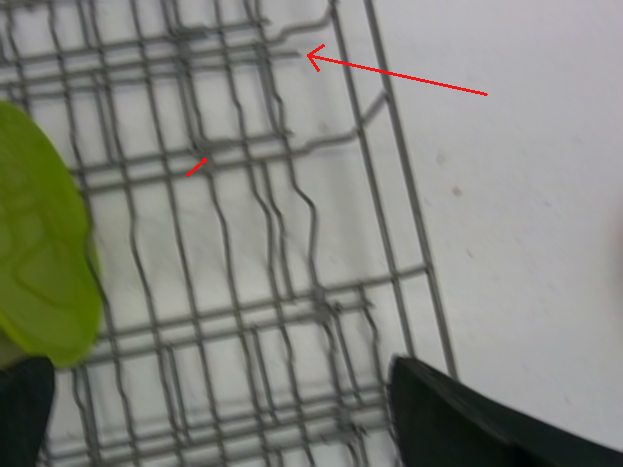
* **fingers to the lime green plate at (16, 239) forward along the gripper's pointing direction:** 129 mm
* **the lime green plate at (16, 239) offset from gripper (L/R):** left: 112 mm
